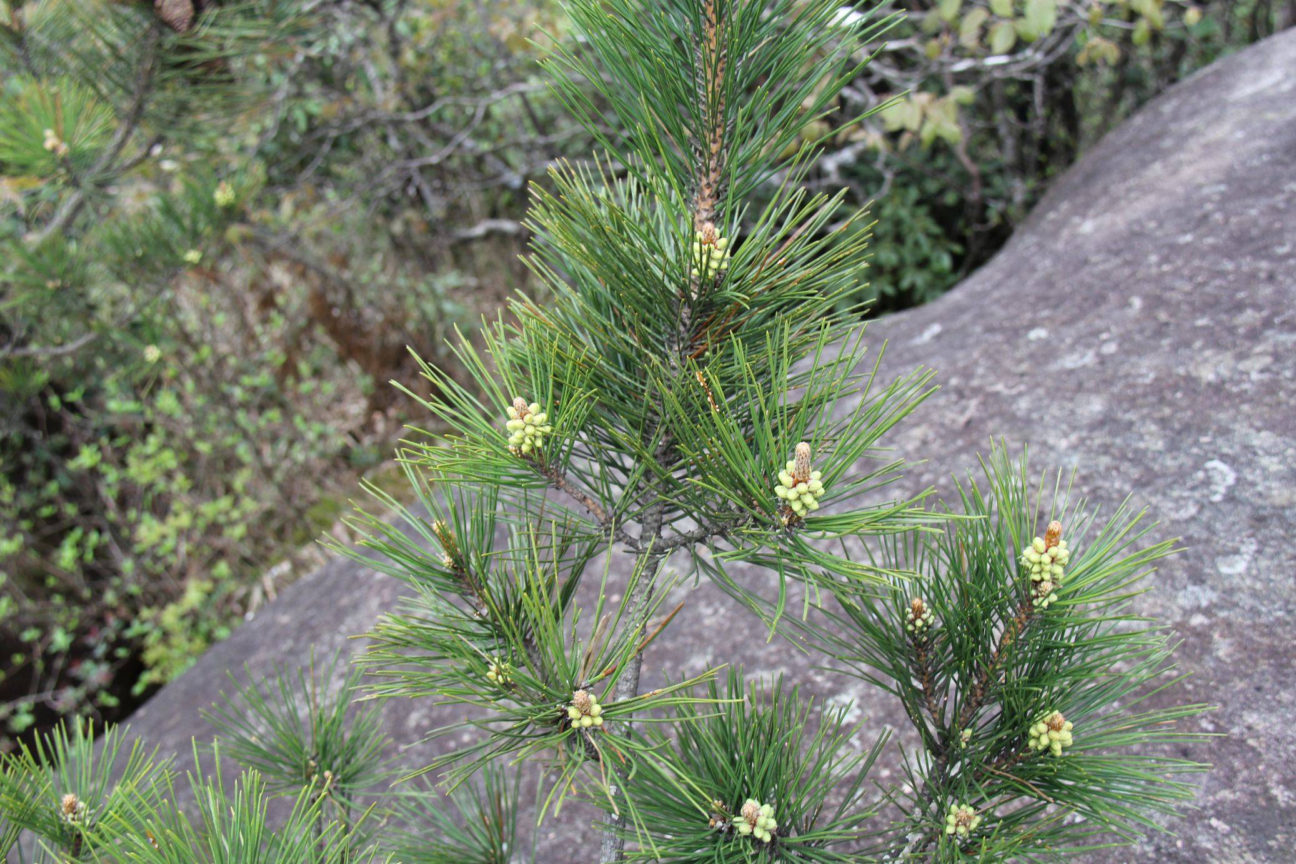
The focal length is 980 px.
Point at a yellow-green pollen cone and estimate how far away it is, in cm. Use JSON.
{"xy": [1046, 564], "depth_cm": 47.1}
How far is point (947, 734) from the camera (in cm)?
53.1
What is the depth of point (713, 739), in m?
0.54
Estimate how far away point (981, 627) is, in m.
0.51
